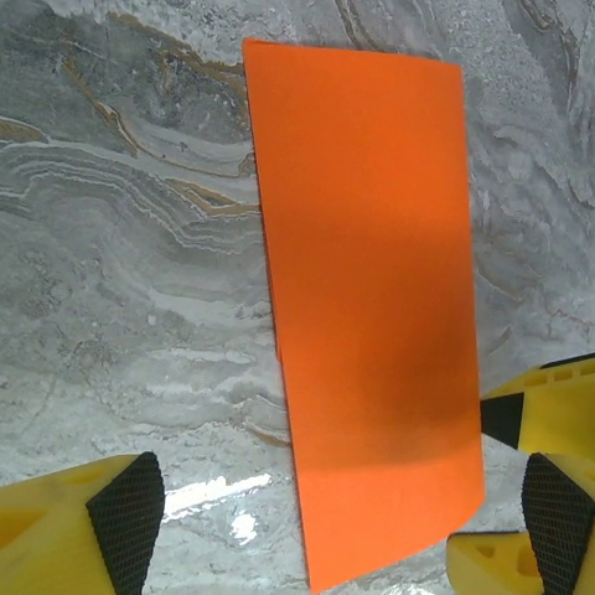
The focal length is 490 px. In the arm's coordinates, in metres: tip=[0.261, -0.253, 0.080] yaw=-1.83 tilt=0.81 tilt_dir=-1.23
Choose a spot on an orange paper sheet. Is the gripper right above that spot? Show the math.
Orange paper sheet: pixel (361, 158)
Going straight down, the gripper lands at: (192, 412)
Error right in the image: about 0.064 m
Error up in the image: about 0.085 m
Image right, in the arm's axes = (cos(yaw), sin(yaw)) = (cos(-1.83), sin(-1.83)) = (-0.256, -0.967)
Image up, in the arm's axes = (-sin(yaw), cos(yaw)) = (0.967, -0.256)
Move = error right * image right + error up * image up = 0.064 * (-0.256, -0.967) + 0.085 * (0.967, -0.256) = (0.066, -0.084) m
Goal = tip + move = (0.261, -0.253) + (0.066, -0.084) = (0.327, -0.337) m
Length of the move = sqrt(0.066^2 + (-0.084)^2) = 0.107 m
Lined up (within 0.02 m)? 0.107 >= 0.02, so no
